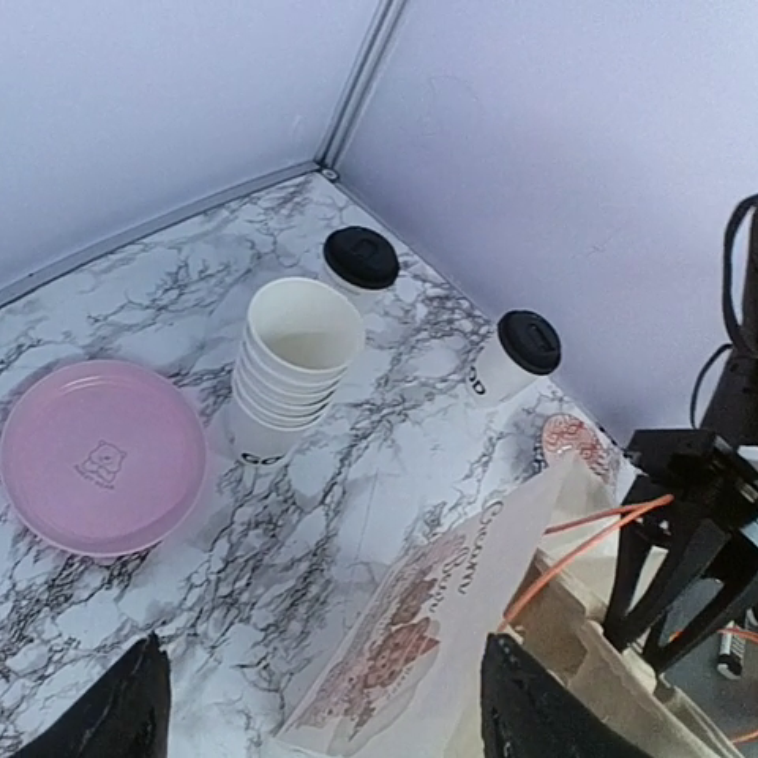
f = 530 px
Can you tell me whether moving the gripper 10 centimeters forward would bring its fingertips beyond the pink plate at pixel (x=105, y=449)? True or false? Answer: False
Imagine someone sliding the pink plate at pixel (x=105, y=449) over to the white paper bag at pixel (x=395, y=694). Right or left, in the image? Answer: right
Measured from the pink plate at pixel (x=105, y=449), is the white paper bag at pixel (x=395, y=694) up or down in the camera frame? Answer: down
